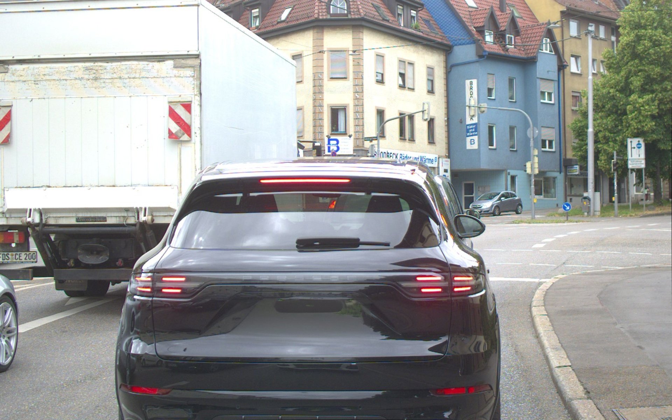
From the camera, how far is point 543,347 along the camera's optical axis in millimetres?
10872

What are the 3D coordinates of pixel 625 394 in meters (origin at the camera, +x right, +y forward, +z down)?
(1.97, 8.10, 1.27)

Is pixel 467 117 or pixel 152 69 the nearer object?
pixel 152 69

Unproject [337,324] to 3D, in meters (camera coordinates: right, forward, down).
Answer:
(0.02, 5.54, 0.55)

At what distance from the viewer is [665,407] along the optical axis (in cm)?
755

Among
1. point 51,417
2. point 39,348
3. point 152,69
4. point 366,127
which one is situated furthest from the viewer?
point 366,127

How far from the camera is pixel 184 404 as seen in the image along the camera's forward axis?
5.67 m

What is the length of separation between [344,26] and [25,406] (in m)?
62.2

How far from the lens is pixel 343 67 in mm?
69094

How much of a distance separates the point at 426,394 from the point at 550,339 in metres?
5.84

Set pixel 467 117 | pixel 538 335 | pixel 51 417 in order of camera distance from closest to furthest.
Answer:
pixel 51 417 < pixel 538 335 < pixel 467 117

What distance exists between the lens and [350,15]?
69.1 m

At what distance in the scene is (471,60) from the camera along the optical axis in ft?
257

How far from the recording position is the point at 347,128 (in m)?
74.3

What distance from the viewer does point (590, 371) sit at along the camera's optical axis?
901 cm

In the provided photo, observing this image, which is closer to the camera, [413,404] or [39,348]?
[413,404]

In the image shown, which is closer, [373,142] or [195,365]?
[195,365]

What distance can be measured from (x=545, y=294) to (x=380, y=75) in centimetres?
5492

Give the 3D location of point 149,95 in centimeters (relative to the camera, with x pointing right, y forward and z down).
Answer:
(-203, 1322, -121)

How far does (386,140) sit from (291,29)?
8.66 m

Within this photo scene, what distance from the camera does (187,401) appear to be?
557cm

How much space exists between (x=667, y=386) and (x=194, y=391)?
12.8 ft

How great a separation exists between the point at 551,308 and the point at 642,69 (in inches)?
2130
